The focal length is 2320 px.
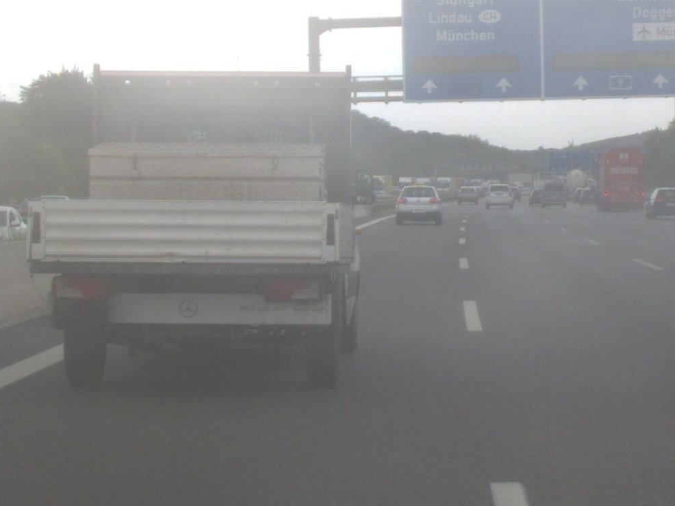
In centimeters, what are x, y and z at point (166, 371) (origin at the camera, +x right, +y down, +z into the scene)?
(-111, 76, 1512)

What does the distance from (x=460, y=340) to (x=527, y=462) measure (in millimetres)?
10203

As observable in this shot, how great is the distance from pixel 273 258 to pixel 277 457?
1377 mm

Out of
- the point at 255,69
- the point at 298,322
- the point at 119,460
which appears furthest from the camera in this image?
the point at 255,69

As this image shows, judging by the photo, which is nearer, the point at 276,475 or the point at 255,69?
the point at 276,475

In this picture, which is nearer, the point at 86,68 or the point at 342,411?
the point at 342,411

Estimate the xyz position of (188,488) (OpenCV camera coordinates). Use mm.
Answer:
(-747, 1176, 11775)

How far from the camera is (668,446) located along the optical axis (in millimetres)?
13480

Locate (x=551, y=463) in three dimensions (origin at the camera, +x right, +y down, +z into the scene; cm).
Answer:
(117, 115, 1270)

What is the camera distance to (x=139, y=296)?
51.2ft

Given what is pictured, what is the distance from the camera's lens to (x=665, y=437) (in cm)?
1399

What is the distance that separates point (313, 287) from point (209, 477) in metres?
2.01

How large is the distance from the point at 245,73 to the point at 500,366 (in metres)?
3.92

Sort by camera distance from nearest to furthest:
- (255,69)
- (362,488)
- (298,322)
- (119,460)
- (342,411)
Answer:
(362,488), (119,460), (298,322), (342,411), (255,69)

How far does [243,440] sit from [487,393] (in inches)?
125

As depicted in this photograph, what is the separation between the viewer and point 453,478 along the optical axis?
12266 mm

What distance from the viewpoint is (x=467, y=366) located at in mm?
19313

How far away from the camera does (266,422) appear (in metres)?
14.6

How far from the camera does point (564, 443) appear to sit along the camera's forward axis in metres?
13.9

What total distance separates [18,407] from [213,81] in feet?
8.83

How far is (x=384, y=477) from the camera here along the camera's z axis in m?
12.3

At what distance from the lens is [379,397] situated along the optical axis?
55.1 feet

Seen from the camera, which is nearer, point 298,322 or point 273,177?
point 298,322
